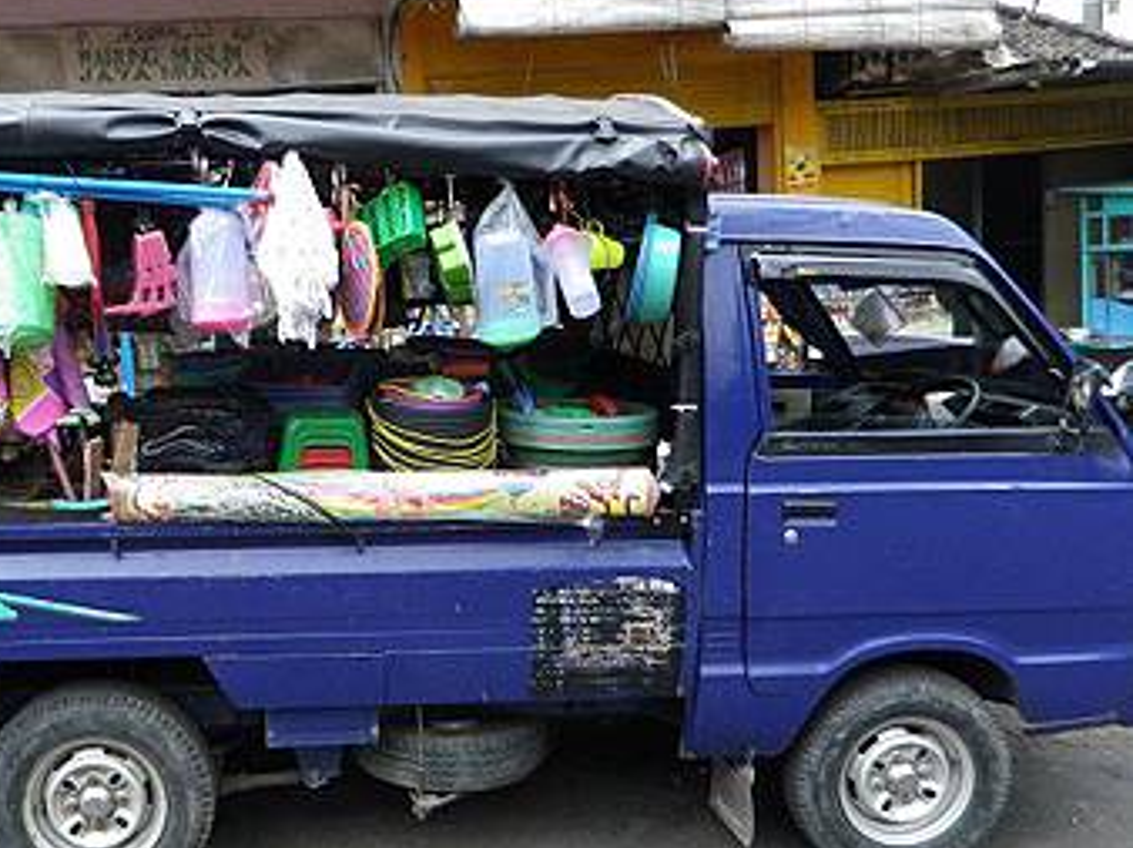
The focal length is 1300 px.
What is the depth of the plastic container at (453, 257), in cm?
352.3
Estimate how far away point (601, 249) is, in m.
3.64
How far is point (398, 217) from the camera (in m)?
3.55
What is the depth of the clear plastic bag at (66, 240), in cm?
331.8
